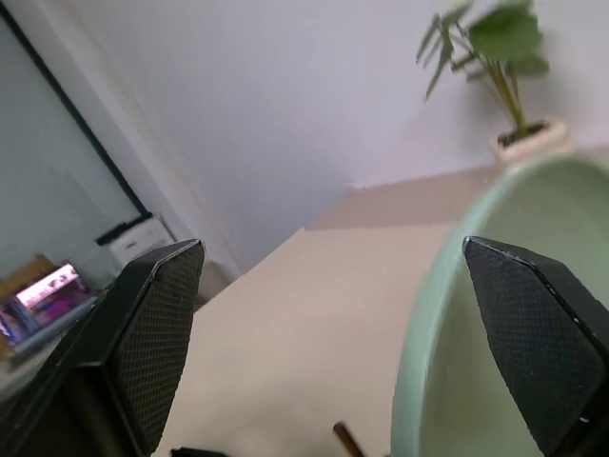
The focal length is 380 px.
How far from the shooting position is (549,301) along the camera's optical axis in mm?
68

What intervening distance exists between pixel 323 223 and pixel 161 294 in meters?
0.793

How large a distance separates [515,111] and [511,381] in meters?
0.587

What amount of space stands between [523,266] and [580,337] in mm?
18

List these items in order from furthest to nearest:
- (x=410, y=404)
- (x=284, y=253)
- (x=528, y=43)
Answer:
1. (x=284, y=253)
2. (x=528, y=43)
3. (x=410, y=404)

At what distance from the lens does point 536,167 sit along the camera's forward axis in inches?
5.21

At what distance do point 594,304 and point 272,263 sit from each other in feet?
2.442

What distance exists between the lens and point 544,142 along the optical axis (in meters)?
0.522

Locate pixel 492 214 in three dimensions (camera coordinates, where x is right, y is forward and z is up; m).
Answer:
(0.062, 0.119, 0.004)

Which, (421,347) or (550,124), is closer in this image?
(421,347)

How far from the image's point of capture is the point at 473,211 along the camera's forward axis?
11.5cm

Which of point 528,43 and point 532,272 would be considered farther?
point 528,43

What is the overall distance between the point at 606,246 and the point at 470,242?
0.087 m

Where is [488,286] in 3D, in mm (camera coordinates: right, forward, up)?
(46, 90, -14)

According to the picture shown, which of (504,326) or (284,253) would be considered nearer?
(504,326)

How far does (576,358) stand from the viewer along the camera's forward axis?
0.205ft

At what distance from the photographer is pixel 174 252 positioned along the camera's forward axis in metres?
0.082

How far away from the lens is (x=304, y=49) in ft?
2.690

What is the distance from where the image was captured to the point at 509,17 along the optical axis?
510 mm

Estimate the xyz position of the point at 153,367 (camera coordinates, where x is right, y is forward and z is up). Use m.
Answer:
(-0.027, 0.069, -0.025)

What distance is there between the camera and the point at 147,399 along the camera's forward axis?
0.066 meters

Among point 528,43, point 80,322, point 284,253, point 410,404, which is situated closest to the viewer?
point 80,322

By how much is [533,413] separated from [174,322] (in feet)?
0.245
